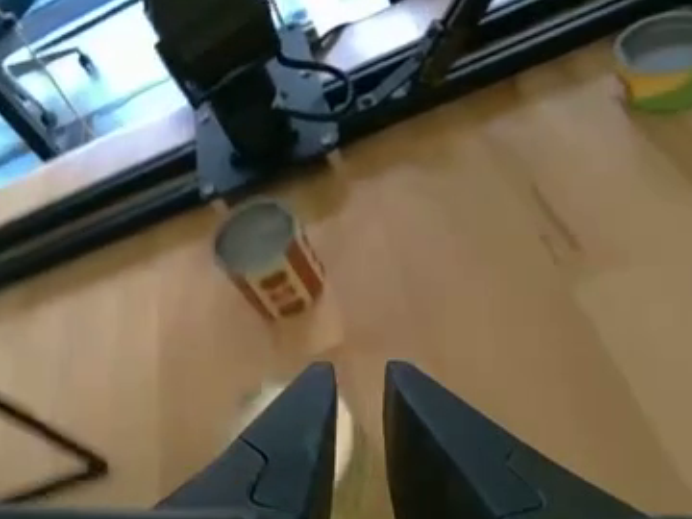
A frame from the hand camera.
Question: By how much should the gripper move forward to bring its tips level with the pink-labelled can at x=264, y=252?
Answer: roughly 30.0 cm

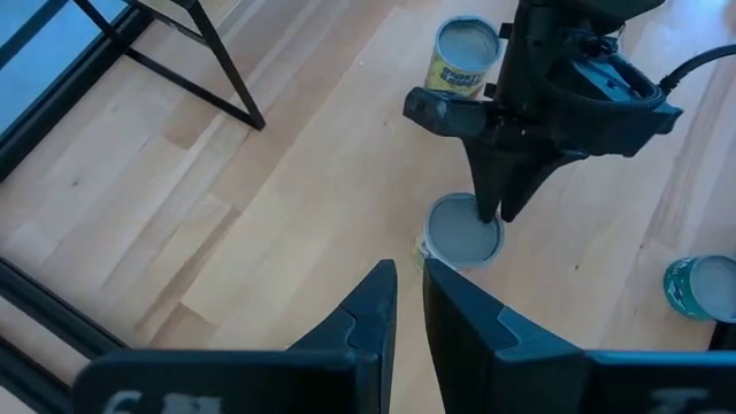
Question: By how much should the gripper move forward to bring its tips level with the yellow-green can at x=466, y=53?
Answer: roughly 29.1 cm

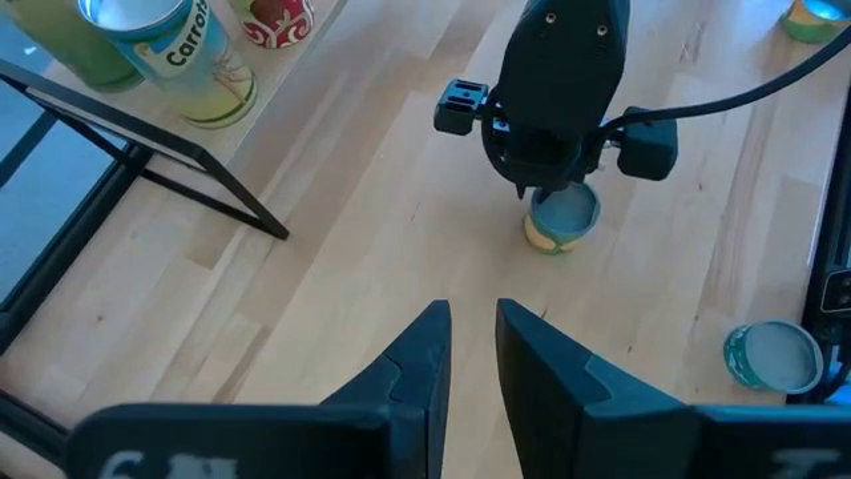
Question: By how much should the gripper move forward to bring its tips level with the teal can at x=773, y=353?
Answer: roughly 23.2 cm

